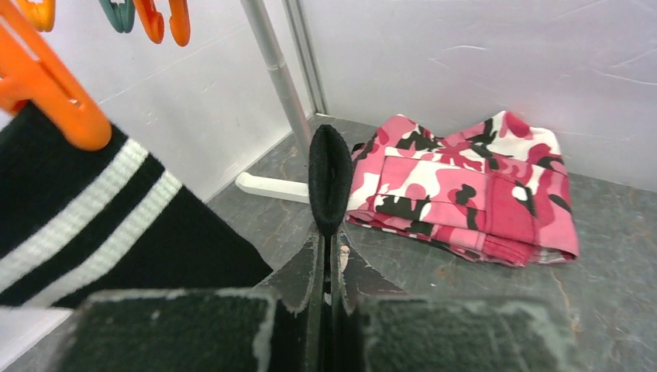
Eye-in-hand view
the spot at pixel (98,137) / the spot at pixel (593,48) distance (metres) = 0.56
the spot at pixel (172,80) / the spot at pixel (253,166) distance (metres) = 0.22
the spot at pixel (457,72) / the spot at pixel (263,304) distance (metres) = 0.62
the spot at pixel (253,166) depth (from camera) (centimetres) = 70
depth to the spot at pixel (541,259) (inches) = 16
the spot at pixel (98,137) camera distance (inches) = 4
